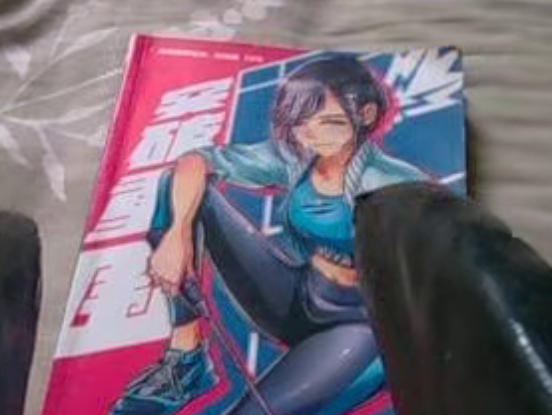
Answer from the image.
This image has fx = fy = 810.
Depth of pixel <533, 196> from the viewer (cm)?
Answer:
approximately 33.1 cm
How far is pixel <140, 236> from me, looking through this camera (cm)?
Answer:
approximately 30.4 cm
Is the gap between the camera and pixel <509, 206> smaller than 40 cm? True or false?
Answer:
true
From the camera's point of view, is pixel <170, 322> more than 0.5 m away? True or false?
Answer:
false
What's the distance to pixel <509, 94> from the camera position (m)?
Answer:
approximately 0.357 m
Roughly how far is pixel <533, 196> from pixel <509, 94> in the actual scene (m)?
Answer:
approximately 0.052 m
